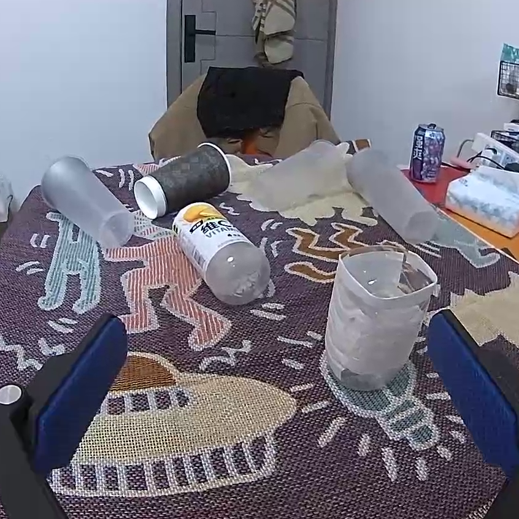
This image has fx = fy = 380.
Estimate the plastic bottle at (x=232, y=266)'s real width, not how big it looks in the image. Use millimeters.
57mm
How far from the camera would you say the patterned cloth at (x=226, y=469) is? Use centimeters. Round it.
21cm
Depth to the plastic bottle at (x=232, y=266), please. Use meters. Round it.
0.35m
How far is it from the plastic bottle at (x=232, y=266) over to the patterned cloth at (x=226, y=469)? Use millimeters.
188mm
